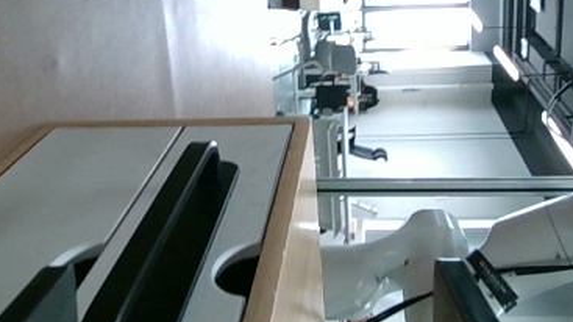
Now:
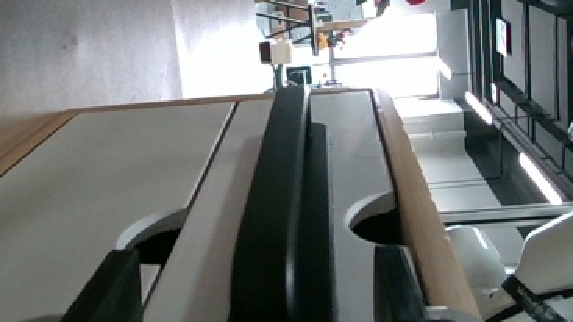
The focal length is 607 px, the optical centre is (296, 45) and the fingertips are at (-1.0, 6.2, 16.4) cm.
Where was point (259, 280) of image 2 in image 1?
out of view
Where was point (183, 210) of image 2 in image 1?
[102, 244]
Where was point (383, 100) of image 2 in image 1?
[296, 141]
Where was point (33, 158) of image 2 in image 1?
[3, 180]
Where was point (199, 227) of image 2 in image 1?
[103, 267]
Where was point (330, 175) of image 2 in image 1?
[218, 222]
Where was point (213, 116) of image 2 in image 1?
[159, 141]
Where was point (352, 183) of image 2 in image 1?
[233, 231]
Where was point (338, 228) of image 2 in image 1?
[201, 280]
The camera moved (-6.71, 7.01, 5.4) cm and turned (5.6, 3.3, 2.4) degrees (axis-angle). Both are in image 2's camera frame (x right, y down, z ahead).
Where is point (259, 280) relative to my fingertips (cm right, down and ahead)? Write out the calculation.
Same point in image 1: out of view, so can't triangulate
Estimated depth: about 13.5 cm
Right of the camera = (x - centre x) * depth / focal length = (259 - 296) * 13.5 / 607 = -0.8 cm
Down from the camera = (y - centre y) * depth / focal length = (280 - 45) * 13.5 / 607 = 5.2 cm
From the fingertips = (right, down, depth) - fingertips = (-0.8, 5.2, 13.5) - (-1.0, 6.2, 16.4) = (0.2, -1.0, -2.9) cm
Between the fingers? maybe
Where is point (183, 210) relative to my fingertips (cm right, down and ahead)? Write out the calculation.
Same point in image 1: (102, 244)
Lens distortion: small
Without the rotation = (102, 244) rotated by (-5.6, -3.3, -2.4) degrees = (65, 326)
Shift in x = 65 - 183 = -118 px
Pixels from centre = 65 - 296 = -231 px
Depth = (focal length * move right - pixels from centre * move ahead) / shift = (607 * (-6.71) - (-231) * 5.4) / (-118) = (-4072.97 - (-1247.4)) / (-118) = -2825.57 / (-118) = 23.9 cm
Right of the camera = (x - centre x) * depth / focal length = (183 - 296) * 23.9 / 607 = -4.4 cm
Down from the camera = (y - centre y) * depth / focal length = (210 - 45) * 23.9 / 607 = 6.5 cm
From the fingertips = (right, down, depth) - fingertips = (-4.4, 6.5, 23.9) - (-1.0, 6.2, 16.4) = (-3.4, 0.3, 7.5) cm
Between the fingers? no
